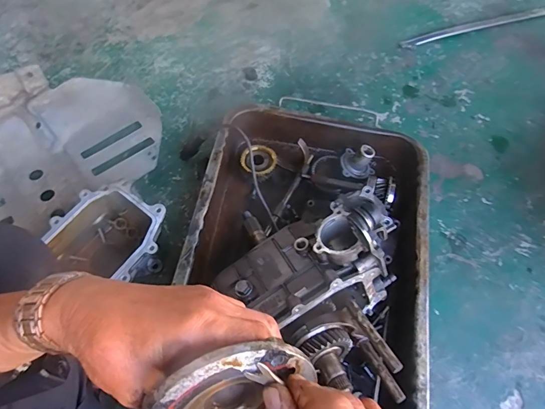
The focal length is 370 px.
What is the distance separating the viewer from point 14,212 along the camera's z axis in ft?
2.52

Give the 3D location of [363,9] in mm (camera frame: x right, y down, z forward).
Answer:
(272, -580, 1098)

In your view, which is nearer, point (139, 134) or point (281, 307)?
point (281, 307)

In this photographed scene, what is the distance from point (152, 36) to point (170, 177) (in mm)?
457

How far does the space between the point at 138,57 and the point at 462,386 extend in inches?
41.26

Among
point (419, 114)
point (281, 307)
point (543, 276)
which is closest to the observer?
point (281, 307)

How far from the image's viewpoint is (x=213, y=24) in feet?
3.45

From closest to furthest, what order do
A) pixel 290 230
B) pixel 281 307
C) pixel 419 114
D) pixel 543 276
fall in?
pixel 281 307 → pixel 290 230 → pixel 543 276 → pixel 419 114

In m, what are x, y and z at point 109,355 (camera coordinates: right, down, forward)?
(-0.096, 0.088, 0.216)

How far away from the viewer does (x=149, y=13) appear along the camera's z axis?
103.6cm

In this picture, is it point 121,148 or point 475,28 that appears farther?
point 475,28

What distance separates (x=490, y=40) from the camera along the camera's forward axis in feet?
3.42

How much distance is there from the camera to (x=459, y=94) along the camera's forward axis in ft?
3.15

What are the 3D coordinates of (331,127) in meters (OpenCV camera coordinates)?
(0.129, -0.168, 0.802)

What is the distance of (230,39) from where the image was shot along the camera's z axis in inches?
40.48

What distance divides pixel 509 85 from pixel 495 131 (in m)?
0.17

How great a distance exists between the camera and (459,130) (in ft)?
2.98

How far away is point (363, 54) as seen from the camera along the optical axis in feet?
3.32

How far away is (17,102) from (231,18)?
1.958ft

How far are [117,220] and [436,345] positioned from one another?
672 mm

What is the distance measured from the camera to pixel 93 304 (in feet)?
0.75

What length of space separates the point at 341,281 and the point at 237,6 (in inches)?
35.56
